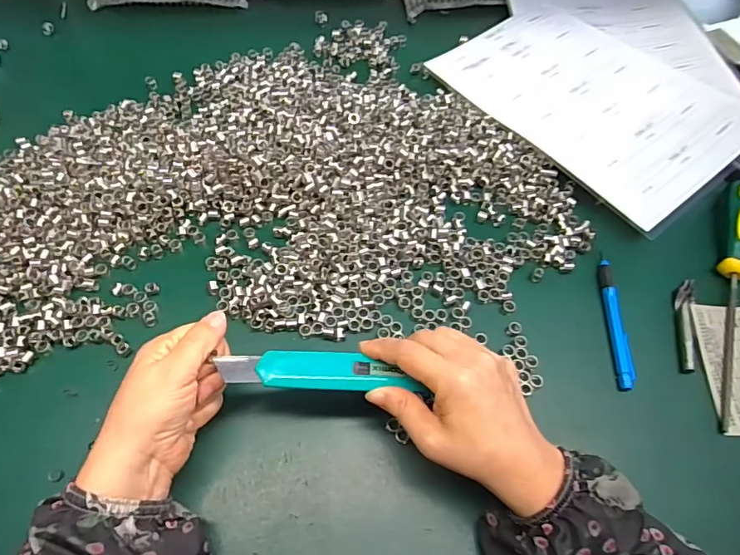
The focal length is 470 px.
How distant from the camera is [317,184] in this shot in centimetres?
44.2

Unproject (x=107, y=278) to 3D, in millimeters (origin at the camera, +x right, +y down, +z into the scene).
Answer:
(-226, 2, 402)

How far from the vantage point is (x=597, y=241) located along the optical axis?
1.474ft

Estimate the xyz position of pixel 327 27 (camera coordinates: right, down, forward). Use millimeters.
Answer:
(-52, -303, 594)

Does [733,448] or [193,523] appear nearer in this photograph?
[193,523]

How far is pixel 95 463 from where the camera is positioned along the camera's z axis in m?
0.259

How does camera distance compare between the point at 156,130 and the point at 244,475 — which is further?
the point at 156,130

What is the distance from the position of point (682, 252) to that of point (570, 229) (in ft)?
0.342

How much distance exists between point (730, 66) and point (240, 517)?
680 millimetres

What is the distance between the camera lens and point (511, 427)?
0.275 m

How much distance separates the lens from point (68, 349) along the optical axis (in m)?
0.369

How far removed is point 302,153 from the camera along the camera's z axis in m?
0.455

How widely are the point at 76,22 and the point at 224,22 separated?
0.186m

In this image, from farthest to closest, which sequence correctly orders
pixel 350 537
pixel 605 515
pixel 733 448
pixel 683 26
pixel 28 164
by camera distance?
pixel 683 26 → pixel 28 164 → pixel 733 448 → pixel 350 537 → pixel 605 515

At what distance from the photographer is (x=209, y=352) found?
0.967 feet

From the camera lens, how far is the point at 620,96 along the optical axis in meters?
0.535

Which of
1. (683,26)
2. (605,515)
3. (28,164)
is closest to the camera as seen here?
(605,515)

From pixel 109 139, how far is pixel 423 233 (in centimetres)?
31.9

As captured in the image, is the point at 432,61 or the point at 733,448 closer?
the point at 733,448

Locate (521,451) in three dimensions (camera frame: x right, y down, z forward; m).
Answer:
(0.086, 0.100, 0.268)

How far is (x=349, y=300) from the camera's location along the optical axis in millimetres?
398

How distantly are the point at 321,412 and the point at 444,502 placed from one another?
11.1cm

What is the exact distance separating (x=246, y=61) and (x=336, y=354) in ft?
1.297
